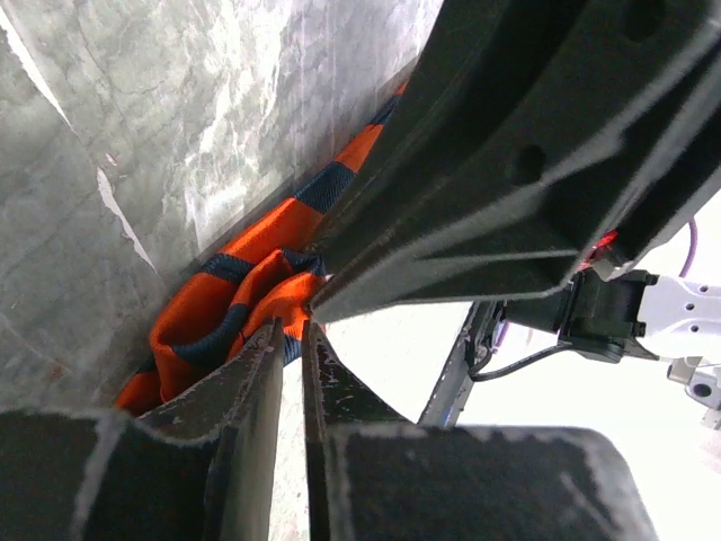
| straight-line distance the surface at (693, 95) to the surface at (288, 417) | 0.166 metres. |
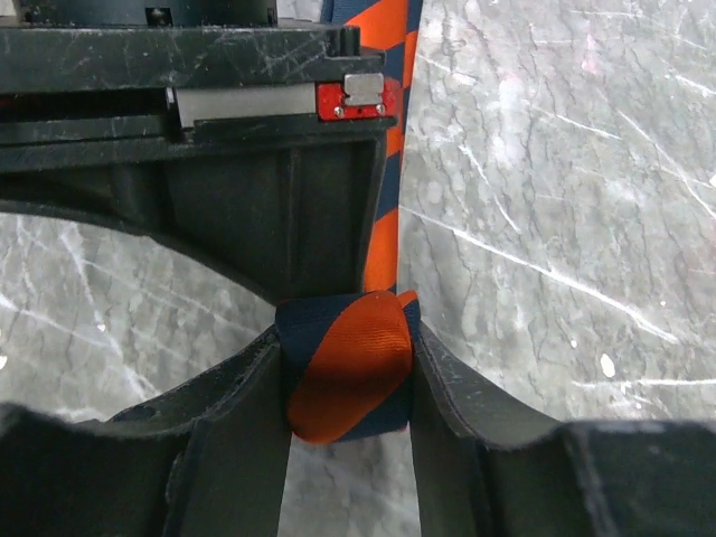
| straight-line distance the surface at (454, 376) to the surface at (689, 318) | 0.154 metres. |
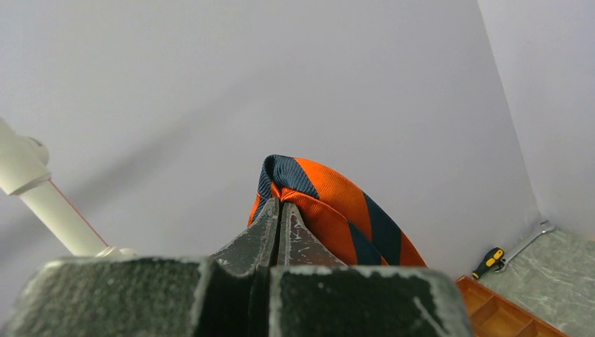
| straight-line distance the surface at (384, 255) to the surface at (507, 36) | 0.731 metres. |
